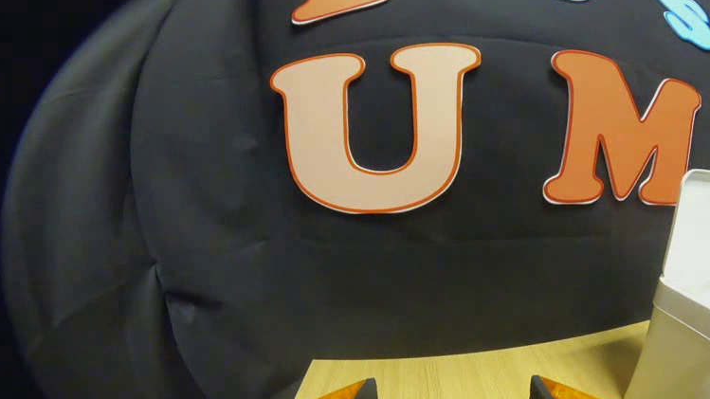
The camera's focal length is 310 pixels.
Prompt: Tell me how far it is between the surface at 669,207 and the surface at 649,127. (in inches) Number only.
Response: 8

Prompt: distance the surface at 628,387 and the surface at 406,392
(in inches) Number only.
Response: 17

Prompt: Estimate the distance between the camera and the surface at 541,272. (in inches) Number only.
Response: 18

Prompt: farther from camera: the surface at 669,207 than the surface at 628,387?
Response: yes

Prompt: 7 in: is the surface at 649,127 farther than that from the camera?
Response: yes

